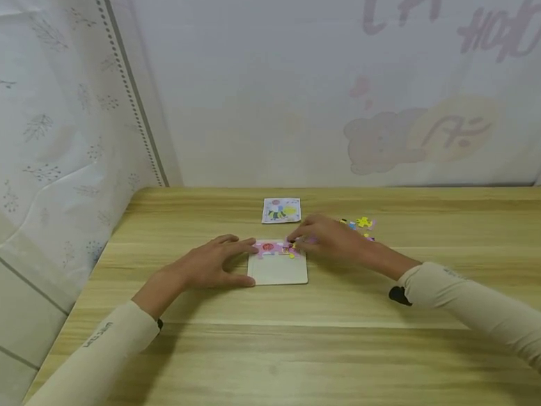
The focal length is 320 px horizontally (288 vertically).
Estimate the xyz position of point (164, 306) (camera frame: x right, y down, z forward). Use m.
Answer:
(-0.152, 0.165, 0.472)

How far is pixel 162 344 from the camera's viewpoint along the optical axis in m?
0.52

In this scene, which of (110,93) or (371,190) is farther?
(371,190)

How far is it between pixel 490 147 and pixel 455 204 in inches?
5.88

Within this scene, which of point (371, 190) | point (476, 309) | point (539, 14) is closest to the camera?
point (476, 309)

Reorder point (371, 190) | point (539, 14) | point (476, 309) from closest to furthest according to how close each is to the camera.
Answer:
point (476, 309), point (539, 14), point (371, 190)

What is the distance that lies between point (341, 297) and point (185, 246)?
329mm

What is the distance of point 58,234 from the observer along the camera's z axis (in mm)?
554

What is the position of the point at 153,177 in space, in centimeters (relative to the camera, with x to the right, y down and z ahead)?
(-27.1, -6.6, 76.3)

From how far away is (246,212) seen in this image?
2.385 ft

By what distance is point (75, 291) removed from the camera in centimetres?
58.5

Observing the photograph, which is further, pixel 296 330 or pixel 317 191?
pixel 317 191

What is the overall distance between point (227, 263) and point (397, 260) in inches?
11.98

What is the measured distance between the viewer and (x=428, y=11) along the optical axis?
47.5cm

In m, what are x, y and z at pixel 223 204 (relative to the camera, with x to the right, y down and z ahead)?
(-0.105, 0.004, 0.736)

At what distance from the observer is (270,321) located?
1.754 ft

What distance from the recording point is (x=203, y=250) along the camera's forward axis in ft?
1.83

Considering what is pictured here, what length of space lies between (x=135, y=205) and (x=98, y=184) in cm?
14.1

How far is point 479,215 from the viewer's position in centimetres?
67.8

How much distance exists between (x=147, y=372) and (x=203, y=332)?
9.6 centimetres

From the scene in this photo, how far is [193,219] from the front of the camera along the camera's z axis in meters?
0.72

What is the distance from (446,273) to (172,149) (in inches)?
22.27

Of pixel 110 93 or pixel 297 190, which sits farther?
pixel 297 190
